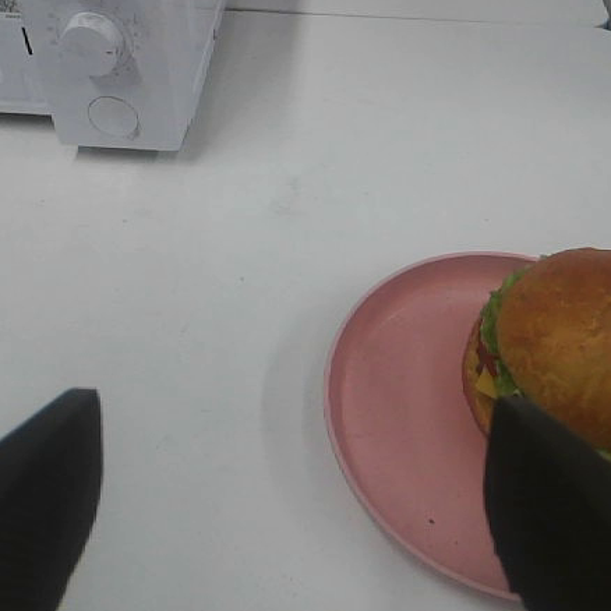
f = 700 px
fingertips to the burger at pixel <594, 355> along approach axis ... 17.8 cm
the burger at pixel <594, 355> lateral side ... Right
